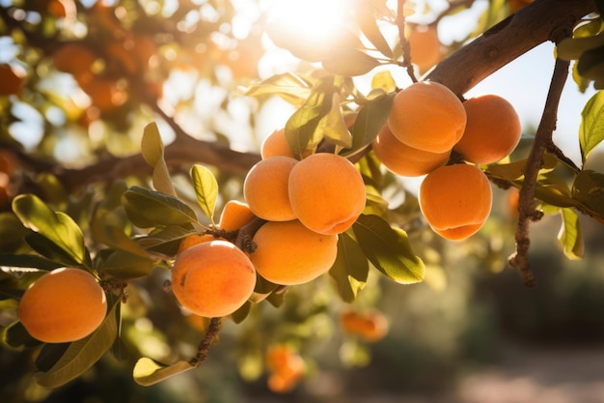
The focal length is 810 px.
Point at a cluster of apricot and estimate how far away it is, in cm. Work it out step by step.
Location: (280, 236)
Edge pixels: (181, 303), (351, 164)
Apparent size = sqrt((351 - 181)**2 + (303 - 164)**2) = 220 px
True size ~ 12.4 cm
Depth = focal length * true size / apparent size = 810 * 12.4 / 220 = 45.7 cm
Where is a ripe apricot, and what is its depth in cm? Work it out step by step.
Location: (63, 305)
Edge pixels: (19, 319), (104, 293)
Apparent size = sqrt((104 - 19)**2 + (319 - 293)**2) = 89 px
True size ~ 4.8 cm
Depth = focal length * true size / apparent size = 810 * 4.8 / 89 = 43.7 cm
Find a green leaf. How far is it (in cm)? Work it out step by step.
Location: (81, 354)
Edge pixels: (44, 387), (119, 302)
Apparent size = sqrt((119 - 44)**2 + (387 - 302)**2) = 113 px
True size ~ 6.6 cm
Depth = focal length * true size / apparent size = 810 * 6.6 / 113 = 47.3 cm
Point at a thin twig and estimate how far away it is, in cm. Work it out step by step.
Location: (535, 169)
Edge pixels: (525, 283), (560, 59)
Apparent size = sqrt((560 - 525)**2 + (283 - 59)**2) = 227 px
True size ~ 14.2 cm
Depth = focal length * true size / apparent size = 810 * 14.2 / 227 = 50.7 cm
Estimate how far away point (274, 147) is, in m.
0.525
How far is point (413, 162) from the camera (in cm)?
51.1
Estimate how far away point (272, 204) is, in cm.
46.9
